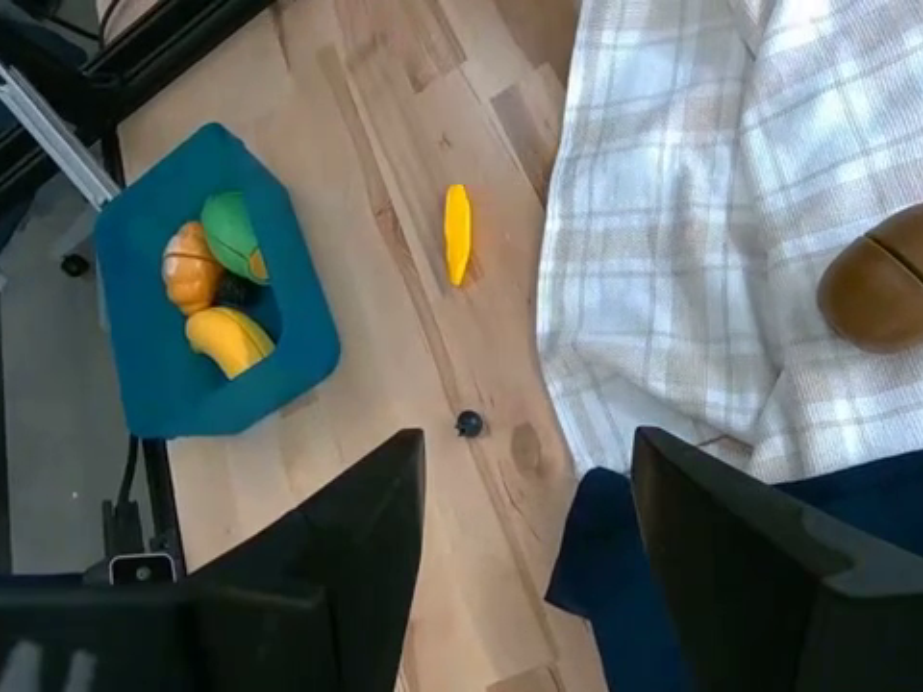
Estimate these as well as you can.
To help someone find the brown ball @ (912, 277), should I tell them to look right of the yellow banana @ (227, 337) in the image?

Yes

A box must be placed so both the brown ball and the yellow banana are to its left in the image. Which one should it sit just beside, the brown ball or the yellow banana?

The brown ball

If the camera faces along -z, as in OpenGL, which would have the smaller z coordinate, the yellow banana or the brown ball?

The yellow banana

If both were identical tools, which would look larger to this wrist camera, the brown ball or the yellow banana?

The brown ball

